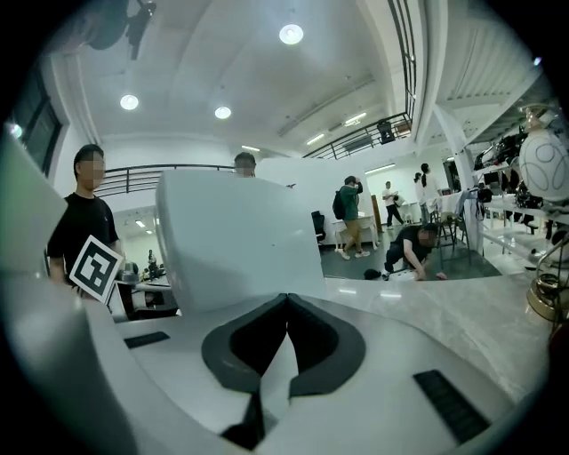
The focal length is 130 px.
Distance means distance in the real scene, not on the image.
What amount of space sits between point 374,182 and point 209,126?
6.903 metres

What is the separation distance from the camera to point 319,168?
3563 millimetres

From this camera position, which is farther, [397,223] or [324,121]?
[324,121]

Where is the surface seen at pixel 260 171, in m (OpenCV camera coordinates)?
(-1.061, -2.310, 5.044)

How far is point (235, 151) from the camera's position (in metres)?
5.295

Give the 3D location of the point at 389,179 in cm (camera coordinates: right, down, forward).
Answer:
(390.2, -190.9, 422.6)

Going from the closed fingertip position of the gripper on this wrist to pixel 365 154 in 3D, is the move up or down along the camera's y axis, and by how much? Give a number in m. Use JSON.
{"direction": "up", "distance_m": 2.589}

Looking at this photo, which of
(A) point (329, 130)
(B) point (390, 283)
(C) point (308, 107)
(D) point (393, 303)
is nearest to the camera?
(D) point (393, 303)

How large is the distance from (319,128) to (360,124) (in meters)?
2.323

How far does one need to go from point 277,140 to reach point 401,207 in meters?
7.039

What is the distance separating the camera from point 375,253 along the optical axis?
2.443 meters

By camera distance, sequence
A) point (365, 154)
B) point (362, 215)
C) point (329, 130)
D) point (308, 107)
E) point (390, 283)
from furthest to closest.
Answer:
1. point (329, 130)
2. point (308, 107)
3. point (365, 154)
4. point (362, 215)
5. point (390, 283)

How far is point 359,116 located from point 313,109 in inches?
99.22

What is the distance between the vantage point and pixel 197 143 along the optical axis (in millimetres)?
4048

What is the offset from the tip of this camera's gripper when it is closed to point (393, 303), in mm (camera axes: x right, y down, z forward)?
(299, 153, 178)

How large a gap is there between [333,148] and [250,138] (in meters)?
4.113

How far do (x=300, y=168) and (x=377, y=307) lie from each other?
416.5cm

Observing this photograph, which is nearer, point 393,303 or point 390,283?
point 393,303

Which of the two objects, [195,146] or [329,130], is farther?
[329,130]

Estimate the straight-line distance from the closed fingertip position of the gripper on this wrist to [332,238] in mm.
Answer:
3704

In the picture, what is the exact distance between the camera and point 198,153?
4075 millimetres

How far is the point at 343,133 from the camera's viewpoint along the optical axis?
648.6cm

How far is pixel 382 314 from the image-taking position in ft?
0.870

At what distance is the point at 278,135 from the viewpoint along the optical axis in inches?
262.31

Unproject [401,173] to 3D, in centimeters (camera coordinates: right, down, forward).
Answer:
(422.5, -205.5, 389.2)

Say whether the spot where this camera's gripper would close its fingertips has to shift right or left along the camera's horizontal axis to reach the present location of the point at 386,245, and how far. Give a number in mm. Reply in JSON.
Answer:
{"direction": "right", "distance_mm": 2279}

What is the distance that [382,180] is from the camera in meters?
4.406
